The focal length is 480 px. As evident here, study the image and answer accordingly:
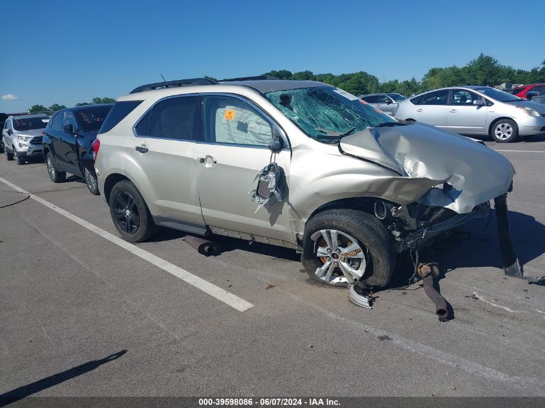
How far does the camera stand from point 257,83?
5.13 metres

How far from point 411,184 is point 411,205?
270 mm

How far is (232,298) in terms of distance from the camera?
4.37 m

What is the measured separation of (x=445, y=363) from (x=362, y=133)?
2.06 meters

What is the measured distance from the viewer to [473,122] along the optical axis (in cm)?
1336

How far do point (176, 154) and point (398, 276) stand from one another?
2.69 m

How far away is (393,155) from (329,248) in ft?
3.25

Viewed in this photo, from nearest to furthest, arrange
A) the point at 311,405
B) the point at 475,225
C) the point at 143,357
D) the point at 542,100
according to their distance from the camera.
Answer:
the point at 311,405 < the point at 143,357 < the point at 475,225 < the point at 542,100

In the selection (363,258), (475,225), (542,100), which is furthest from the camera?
(542,100)

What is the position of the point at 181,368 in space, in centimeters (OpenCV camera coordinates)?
(-64, 115, 333)

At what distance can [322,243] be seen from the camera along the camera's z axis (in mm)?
4359

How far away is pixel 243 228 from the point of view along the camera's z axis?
4.88 meters

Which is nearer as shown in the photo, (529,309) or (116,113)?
(529,309)

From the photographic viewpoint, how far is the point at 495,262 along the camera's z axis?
471 centimetres

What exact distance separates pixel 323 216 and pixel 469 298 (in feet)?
4.63

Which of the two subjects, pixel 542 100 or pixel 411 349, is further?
pixel 542 100

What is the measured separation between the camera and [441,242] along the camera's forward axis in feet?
17.2

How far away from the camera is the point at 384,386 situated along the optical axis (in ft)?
9.73

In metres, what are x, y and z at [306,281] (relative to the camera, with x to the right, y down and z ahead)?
(0.32, 0.76, 4.60)

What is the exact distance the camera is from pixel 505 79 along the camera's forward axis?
173 feet

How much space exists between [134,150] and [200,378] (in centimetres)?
336

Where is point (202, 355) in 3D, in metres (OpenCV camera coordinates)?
(-0.51, 1.11, 3.47)

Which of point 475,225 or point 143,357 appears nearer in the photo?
point 143,357
